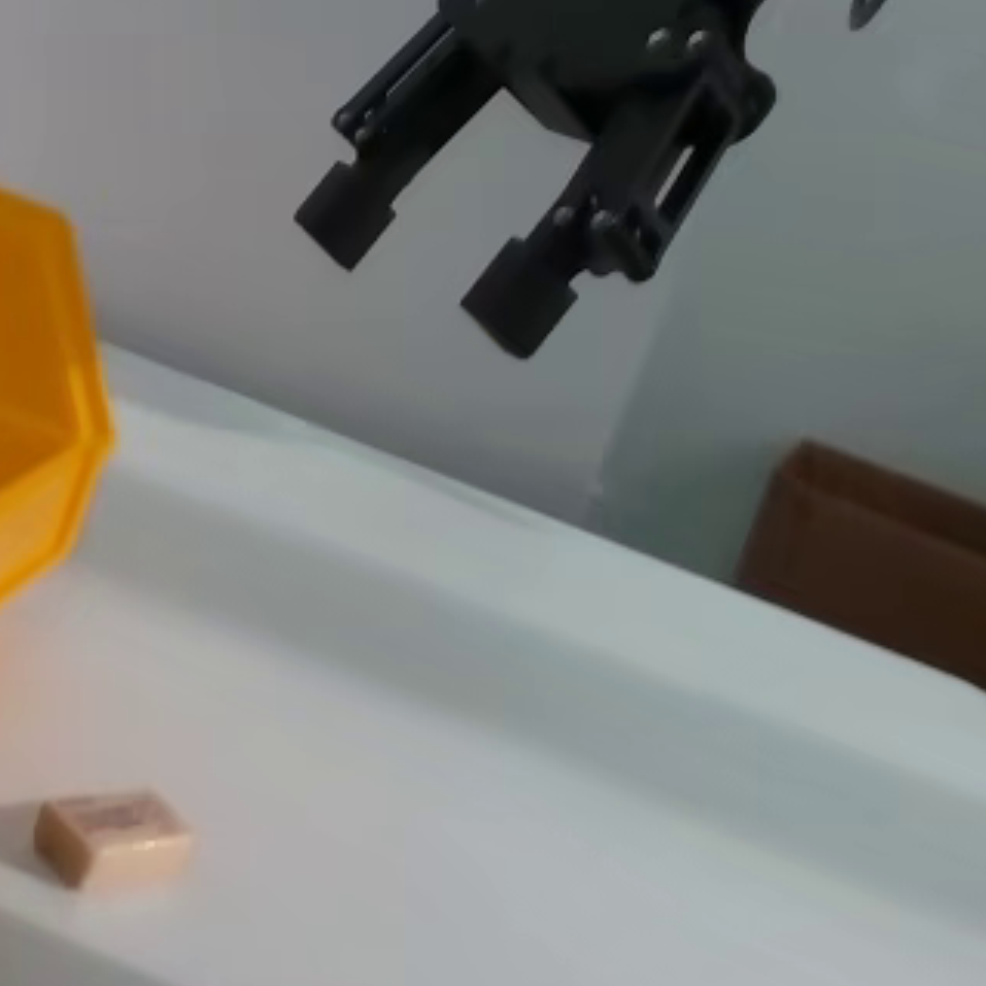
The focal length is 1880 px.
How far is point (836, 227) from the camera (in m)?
2.755
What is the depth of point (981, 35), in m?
2.653
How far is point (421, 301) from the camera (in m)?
0.891
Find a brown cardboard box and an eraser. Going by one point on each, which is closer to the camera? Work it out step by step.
Brown cardboard box: at (885, 557), depth ≈ 248.2 cm
Eraser: at (125, 842), depth ≈ 43.6 cm
Comparison: 43.6 < 248.2
Closer: eraser
